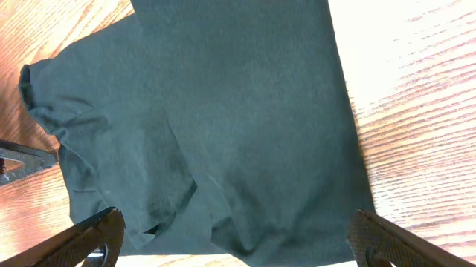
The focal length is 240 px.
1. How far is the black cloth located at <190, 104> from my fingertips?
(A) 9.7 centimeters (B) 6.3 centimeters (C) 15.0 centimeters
C
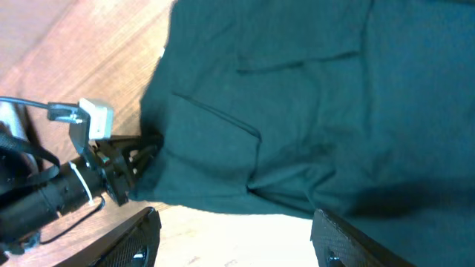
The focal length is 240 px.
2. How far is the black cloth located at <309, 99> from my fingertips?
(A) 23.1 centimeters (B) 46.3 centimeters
A
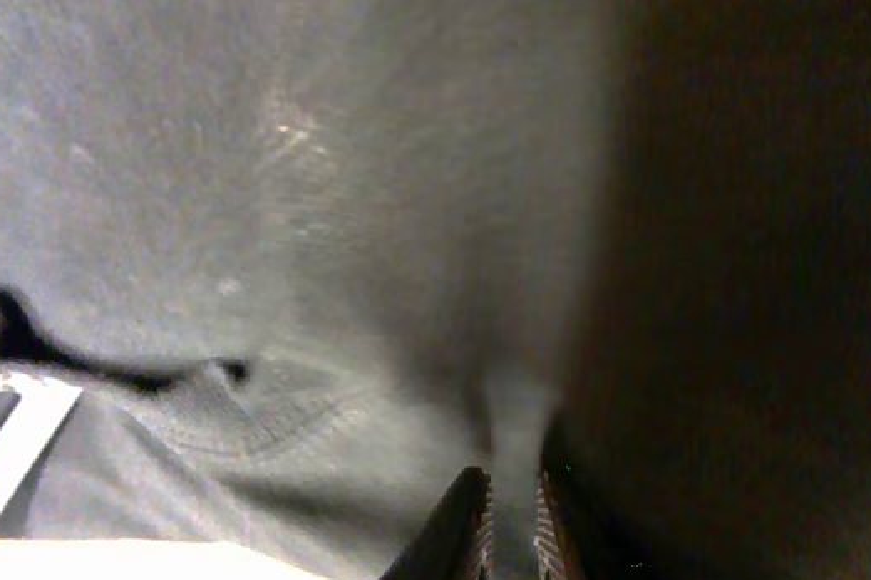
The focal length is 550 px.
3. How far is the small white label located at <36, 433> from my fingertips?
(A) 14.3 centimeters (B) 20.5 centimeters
A
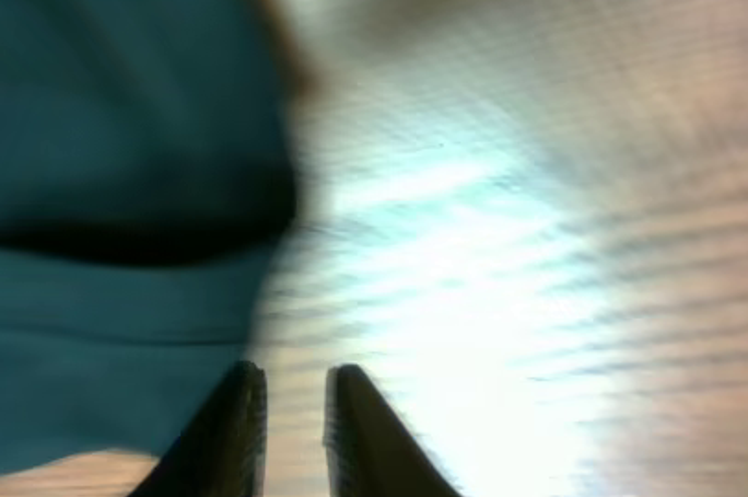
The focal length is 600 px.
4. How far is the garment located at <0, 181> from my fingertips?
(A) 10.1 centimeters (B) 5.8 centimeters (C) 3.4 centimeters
A
